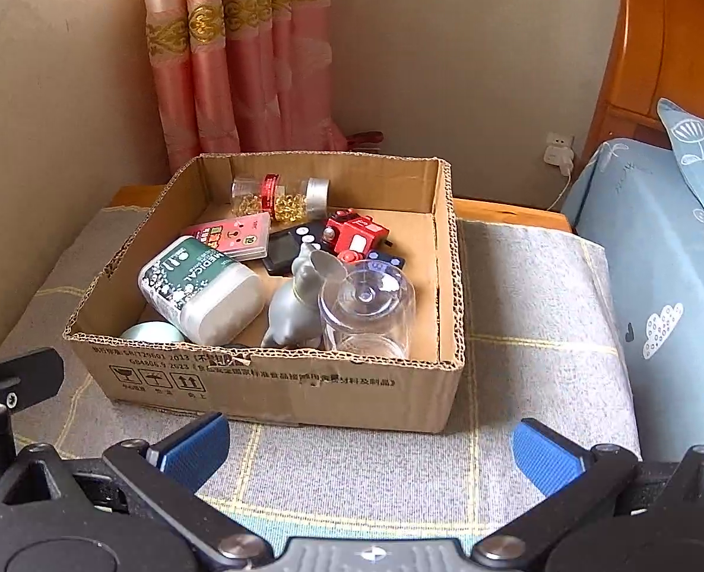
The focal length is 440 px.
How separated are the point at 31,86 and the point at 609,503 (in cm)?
55.3

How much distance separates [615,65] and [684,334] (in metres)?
0.696

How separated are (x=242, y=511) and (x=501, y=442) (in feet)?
0.579

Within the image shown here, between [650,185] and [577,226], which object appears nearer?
[650,185]

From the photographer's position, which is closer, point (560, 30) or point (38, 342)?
point (38, 342)

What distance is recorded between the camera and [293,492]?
25.4 cm

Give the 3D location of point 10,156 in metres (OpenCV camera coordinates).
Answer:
(-0.354, -0.141, 0.343)

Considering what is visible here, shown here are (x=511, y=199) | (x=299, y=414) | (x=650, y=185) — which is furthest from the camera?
(x=511, y=199)

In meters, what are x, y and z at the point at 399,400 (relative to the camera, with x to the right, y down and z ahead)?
(0.027, 0.065, 0.247)

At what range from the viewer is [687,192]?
763 mm

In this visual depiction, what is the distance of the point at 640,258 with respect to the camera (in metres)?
0.747

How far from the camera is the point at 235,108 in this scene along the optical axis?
25.23 inches

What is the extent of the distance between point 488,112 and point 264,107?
0.753 m

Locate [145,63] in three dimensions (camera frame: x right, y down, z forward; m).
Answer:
(-0.309, -0.335, 0.547)

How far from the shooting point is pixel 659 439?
1.900ft

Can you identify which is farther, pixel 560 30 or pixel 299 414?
pixel 560 30

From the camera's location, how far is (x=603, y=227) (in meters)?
0.926

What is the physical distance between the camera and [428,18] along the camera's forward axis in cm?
100.1

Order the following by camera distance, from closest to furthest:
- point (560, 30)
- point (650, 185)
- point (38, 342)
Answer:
point (38, 342) < point (650, 185) < point (560, 30)

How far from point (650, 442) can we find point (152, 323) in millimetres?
767

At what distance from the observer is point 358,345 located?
0.233 m

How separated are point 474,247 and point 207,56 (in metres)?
0.417

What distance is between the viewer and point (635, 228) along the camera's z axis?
77.5 centimetres
